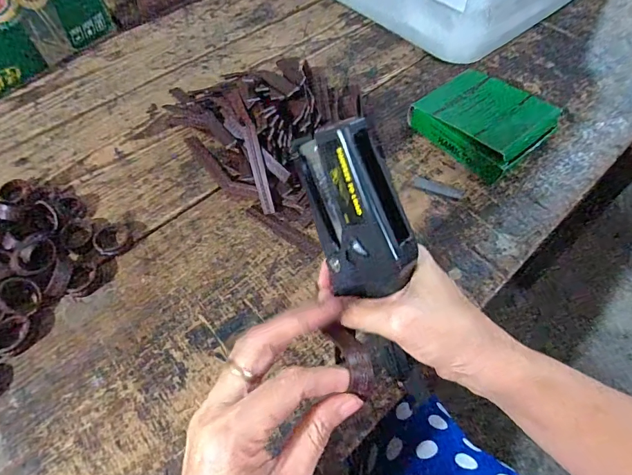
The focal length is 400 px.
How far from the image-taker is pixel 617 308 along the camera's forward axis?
1.260 m

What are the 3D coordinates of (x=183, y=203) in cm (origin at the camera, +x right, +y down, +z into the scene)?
(-14.2, -3.6, 42.8)

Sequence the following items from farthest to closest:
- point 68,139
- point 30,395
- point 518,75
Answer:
point 518,75 → point 68,139 → point 30,395

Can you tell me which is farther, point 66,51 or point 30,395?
point 66,51

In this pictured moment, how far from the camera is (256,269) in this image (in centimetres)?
38.7

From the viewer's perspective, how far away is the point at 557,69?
21.83 inches

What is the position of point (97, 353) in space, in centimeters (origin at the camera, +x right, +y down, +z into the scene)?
(-18.8, 10.0, 34.2)

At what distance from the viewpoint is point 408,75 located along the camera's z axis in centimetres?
55.4

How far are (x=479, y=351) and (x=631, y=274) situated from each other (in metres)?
1.436

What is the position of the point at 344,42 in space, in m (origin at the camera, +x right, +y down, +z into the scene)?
(0.041, -0.288, 0.590)

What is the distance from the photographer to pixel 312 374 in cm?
20.3

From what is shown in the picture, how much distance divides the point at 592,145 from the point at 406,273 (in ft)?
1.312

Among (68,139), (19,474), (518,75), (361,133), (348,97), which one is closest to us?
(361,133)

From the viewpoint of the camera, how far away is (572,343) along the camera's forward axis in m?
1.231

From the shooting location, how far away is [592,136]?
0.496 m

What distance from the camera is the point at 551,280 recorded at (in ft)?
4.160

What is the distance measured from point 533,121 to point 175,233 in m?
0.406

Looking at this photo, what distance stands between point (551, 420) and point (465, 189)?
0.842 ft

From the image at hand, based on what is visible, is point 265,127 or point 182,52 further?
point 182,52

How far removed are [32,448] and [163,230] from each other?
0.208m

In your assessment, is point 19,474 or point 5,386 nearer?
point 19,474

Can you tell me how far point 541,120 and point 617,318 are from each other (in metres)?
1.134

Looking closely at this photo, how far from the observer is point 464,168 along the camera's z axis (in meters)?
0.454
